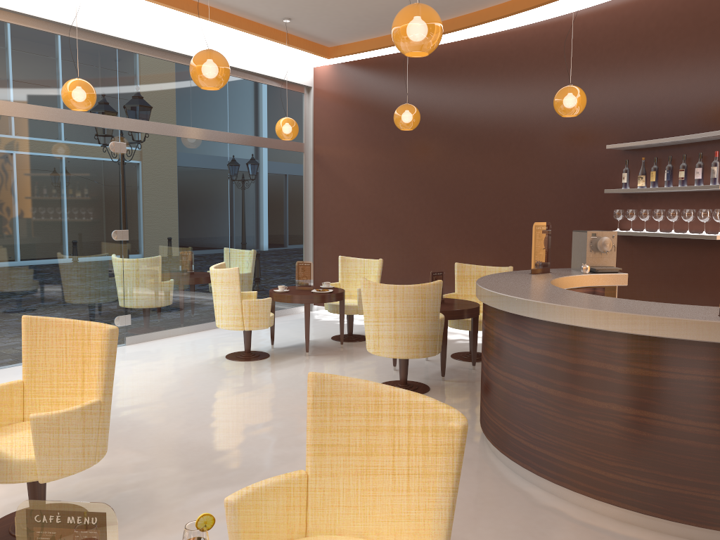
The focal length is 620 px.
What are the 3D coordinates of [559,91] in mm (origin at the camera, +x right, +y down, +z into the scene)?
(1863, -1666, 5827)

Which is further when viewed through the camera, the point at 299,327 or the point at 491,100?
the point at 299,327

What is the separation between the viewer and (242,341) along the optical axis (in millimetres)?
7630

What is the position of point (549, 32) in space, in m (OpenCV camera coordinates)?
(2.17, -2.72, 7.14)

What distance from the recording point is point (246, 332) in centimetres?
677

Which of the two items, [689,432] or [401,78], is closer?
[689,432]

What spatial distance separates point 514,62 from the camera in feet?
24.6

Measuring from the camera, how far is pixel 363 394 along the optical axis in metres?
2.17

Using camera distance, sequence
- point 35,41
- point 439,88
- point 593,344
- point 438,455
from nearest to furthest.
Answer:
point 438,455 → point 593,344 → point 35,41 → point 439,88

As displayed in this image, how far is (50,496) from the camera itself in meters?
3.47

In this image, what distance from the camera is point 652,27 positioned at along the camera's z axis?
6082mm

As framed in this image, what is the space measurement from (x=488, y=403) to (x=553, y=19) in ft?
16.2

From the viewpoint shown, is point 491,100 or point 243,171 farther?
point 243,171

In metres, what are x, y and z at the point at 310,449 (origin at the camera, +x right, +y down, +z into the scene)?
(-0.17, 0.63, 2.18)

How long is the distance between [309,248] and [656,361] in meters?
7.25

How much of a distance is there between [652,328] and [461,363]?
3.70m

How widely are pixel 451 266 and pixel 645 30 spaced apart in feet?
11.7

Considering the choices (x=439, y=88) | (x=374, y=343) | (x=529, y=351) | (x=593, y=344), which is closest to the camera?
(x=593, y=344)

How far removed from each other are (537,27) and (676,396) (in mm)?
5498

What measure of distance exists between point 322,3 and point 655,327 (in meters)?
5.77

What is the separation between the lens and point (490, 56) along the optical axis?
775 cm

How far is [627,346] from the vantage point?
311 centimetres

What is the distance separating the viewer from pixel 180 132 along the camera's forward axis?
306 inches
